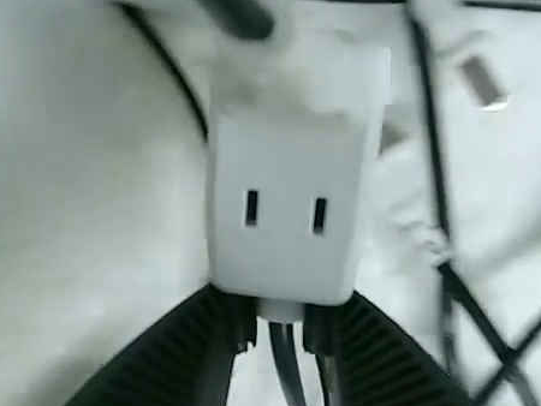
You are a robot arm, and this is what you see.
Say whether the white two-slot block at (290, 214) sits closer to the lens than pixel (518, 58) does. Answer yes or no.
Yes
depth of pixel (195, 117)
Around 6.5 inches
How much distance separates the camera from pixel (88, 183)?
Around 6.5 inches
